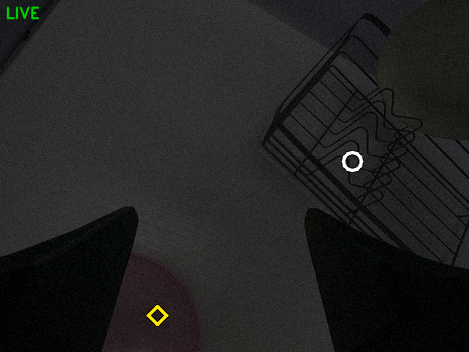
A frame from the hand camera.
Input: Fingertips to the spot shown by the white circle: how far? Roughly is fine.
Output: 364mm
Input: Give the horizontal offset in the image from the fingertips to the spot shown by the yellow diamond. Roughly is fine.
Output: 78mm to the left
